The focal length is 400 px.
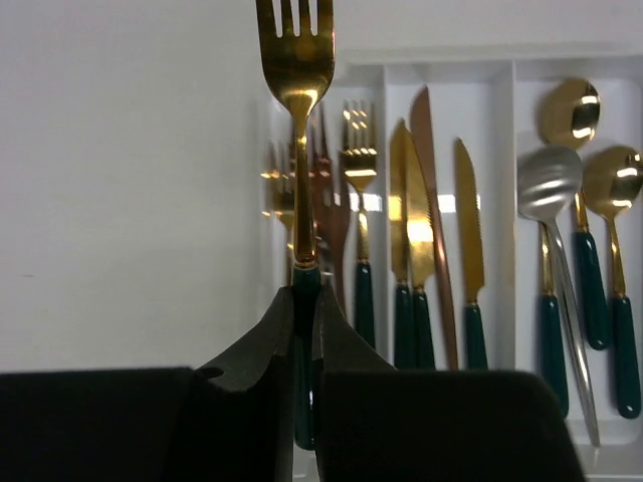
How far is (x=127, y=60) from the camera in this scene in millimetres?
288

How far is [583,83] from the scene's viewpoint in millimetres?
260

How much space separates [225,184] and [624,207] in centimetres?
27.6

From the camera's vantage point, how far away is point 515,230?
26.9cm

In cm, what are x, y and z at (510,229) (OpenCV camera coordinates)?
(12.9, -1.0, 27.1)

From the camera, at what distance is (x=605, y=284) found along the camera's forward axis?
0.272 m

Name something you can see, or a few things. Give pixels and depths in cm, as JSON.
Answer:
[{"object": "gold fork", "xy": [298, 121], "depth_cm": 12.6}, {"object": "white tray", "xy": [452, 62], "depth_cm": 26.3}]

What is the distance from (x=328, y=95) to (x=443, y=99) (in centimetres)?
8.1

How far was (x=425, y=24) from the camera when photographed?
277mm

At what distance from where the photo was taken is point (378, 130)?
276 mm

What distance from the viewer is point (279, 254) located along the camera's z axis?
28.4 cm

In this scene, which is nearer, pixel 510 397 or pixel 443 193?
pixel 510 397

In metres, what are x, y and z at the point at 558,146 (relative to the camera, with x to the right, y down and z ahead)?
(0.151, -0.063, 0.253)

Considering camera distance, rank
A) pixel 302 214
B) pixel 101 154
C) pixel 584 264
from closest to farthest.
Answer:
pixel 302 214 → pixel 584 264 → pixel 101 154

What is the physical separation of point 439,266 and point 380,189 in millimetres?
68

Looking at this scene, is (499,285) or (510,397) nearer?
(510,397)

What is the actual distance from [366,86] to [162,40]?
0.152m

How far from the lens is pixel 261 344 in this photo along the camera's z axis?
90 millimetres
